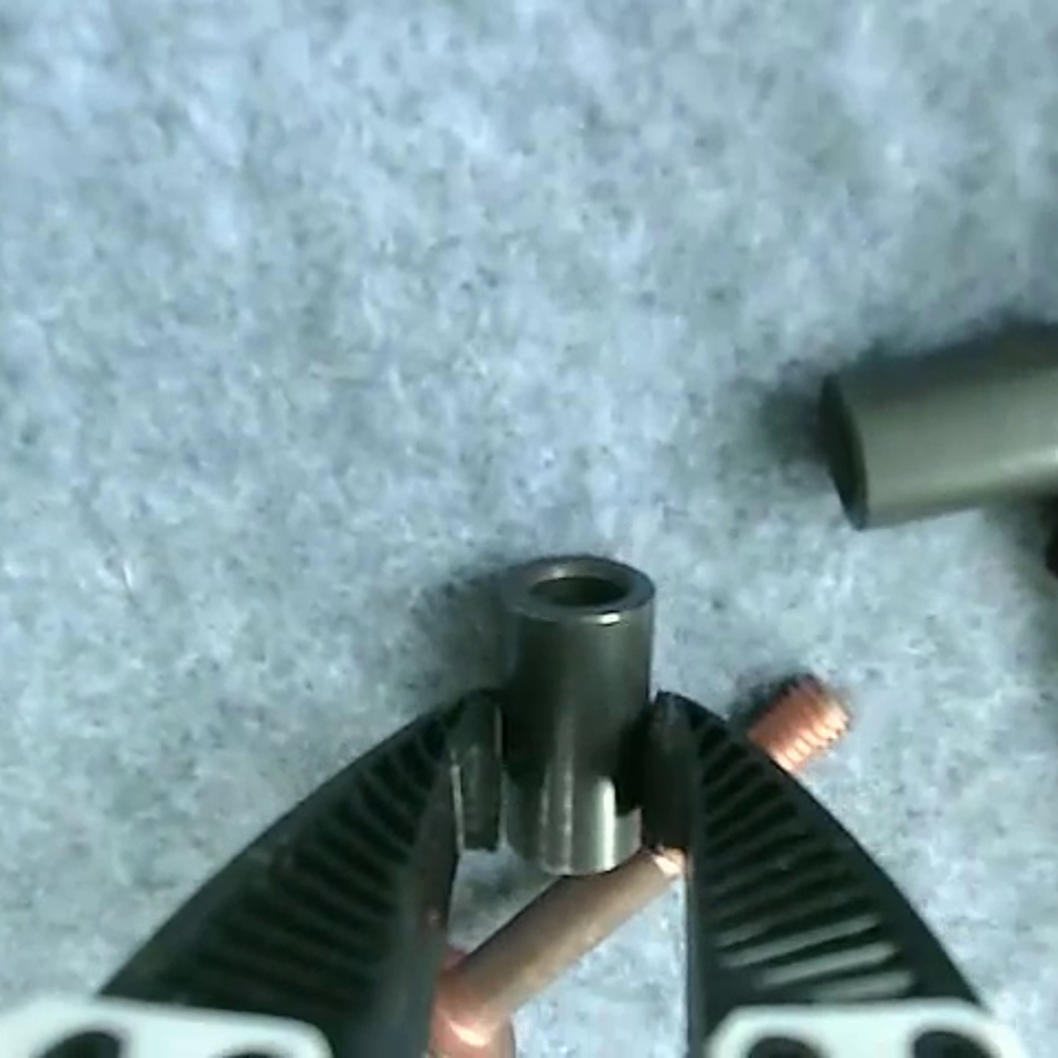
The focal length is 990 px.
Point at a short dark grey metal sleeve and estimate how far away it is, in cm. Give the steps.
Location: (580, 611)
Edges: (577, 556), (577, 873)
Size in pixels = 873 − 556 = 317 px
Physical size ≈ 3.7 cm
Distance = focal length × physical size / size in pixels = 990 × 3.7 / 317 = 11.6 cm
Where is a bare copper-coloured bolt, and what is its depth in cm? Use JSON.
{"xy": [574, 913], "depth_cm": 13.0}
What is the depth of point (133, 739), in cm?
12.9
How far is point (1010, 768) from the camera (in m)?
0.132
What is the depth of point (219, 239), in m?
0.107
